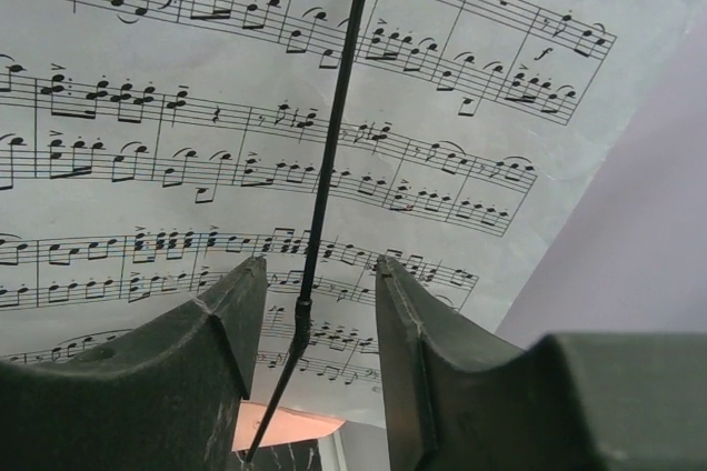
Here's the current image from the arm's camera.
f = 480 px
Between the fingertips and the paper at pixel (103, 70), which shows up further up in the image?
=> The paper at pixel (103, 70) is further up in the image.
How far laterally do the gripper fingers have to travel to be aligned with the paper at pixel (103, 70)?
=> Around 0.045 m to the left.
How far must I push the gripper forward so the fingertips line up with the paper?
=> Estimated 0.010 m.
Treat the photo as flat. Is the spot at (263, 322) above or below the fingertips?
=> In the photo, the spot at (263, 322) is below the fingertips.
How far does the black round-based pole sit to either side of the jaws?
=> Should be 0.005 m to the left.
